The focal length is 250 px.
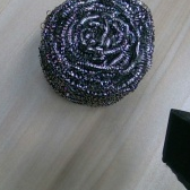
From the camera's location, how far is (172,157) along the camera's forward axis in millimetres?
99

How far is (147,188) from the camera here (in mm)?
143

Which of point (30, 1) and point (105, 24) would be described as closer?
point (105, 24)

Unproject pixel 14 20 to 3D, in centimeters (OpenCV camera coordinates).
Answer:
(-5.3, -4.8, 15.6)

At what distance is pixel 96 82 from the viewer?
11.6 centimetres

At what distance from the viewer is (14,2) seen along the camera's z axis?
0.521ft

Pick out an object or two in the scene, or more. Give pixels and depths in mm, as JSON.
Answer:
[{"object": "steel wool scourer", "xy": [97, 46], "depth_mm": 115}]

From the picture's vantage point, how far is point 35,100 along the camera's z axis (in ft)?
0.476

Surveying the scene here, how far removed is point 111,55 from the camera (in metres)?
0.115

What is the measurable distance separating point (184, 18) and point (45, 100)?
0.104 m

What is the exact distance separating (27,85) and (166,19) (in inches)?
3.89

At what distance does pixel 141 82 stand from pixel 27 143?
0.078 meters

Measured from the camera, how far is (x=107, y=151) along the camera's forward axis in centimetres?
14.4

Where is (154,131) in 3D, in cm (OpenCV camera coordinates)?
(3.4, 2.2, 15.1)

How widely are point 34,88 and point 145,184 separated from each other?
3.34 inches

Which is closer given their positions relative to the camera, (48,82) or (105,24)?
(105,24)

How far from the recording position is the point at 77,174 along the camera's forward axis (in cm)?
13.9
